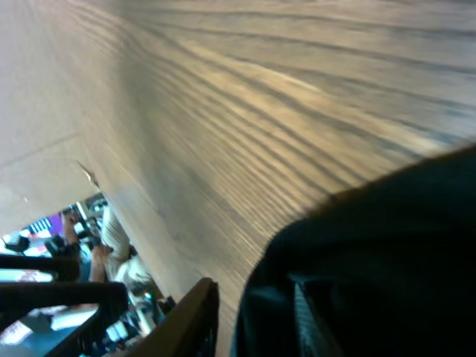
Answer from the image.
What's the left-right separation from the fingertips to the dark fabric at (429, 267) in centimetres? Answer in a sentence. The lateral shift required before the jaws line up with the dark fabric at (429, 267) is 4.1 cm to the right.
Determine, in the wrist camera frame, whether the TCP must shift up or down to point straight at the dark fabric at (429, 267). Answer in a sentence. To line up on the dark fabric at (429, 267), the camera view shows the gripper should go up.
